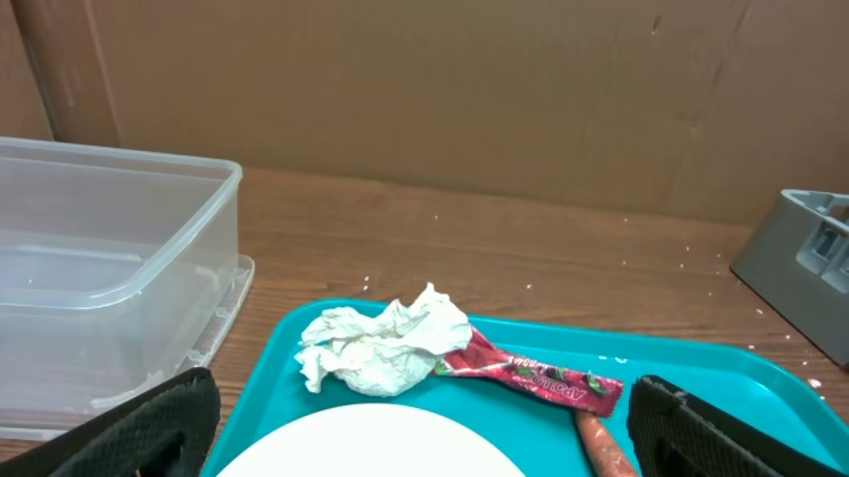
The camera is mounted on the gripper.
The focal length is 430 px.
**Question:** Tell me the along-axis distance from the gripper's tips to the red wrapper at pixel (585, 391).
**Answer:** About 5.5 in

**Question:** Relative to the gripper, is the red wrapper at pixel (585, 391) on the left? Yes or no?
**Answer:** No

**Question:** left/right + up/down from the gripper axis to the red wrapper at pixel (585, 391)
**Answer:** 4.1 in to the right; 5.6 in down

